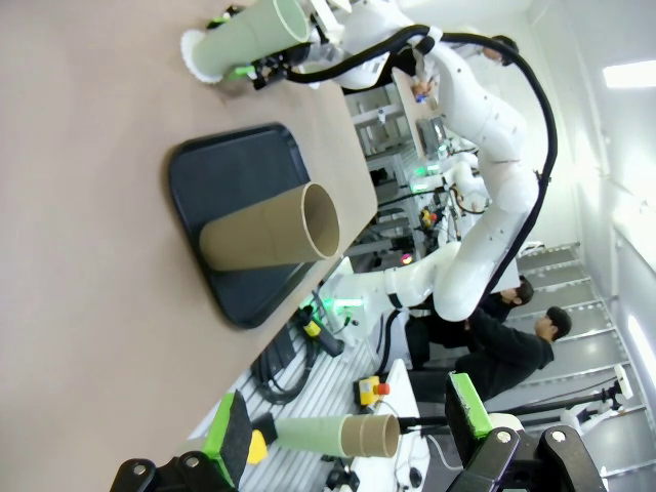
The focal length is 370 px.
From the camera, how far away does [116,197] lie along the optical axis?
0.324 m

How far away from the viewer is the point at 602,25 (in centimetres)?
219.3

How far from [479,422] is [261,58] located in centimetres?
53.7

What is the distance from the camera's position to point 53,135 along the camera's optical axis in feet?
0.838

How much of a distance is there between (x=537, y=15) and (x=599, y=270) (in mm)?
3192

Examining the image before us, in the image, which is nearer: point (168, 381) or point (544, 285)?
point (168, 381)

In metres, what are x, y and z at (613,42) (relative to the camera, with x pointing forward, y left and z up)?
(2.140, -2.461, 1.987)

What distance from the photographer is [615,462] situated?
7.072 feet

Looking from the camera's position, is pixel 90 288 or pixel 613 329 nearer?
pixel 90 288

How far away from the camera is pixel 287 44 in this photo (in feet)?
1.387

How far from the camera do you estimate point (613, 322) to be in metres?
3.283

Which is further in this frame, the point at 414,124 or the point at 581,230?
the point at 581,230

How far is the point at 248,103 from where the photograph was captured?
0.546 m

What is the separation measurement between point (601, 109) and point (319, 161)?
367.3 cm

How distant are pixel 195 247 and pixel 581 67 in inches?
166.85

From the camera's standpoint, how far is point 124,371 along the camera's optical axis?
0.309 m

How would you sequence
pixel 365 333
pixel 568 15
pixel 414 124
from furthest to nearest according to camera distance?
pixel 568 15, pixel 414 124, pixel 365 333

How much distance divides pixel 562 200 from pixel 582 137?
982 mm

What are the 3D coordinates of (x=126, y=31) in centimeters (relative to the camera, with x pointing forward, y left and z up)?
(32.4, 24.5, 27.8)

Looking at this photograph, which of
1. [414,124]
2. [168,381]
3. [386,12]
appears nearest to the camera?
[168,381]

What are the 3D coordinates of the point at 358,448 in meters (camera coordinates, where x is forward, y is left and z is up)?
(0.650, -0.045, -0.346)

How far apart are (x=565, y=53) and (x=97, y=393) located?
4.690m

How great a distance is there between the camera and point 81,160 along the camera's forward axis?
28.6 cm
